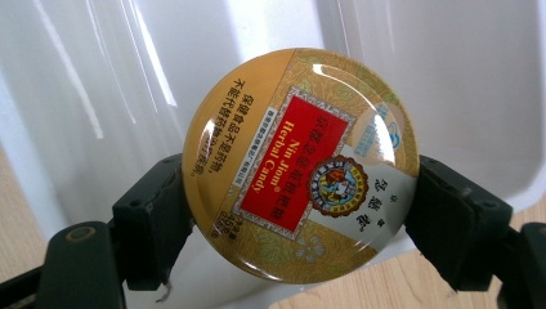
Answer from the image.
The camera is separated from the surface at (144,56) by 0.188 meters.
Between the surface at (219,76) and the surface at (128,210), the lens is nearest to the surface at (128,210).
The surface at (128,210) and the surface at (171,247) are 0.020 meters apart.
From the lens, the surface at (80,178) is about 0.191 meters away.
The depth of the surface at (269,72) is 0.078 meters.
The distance from the camera to the surface at (371,26) is 0.216 meters.
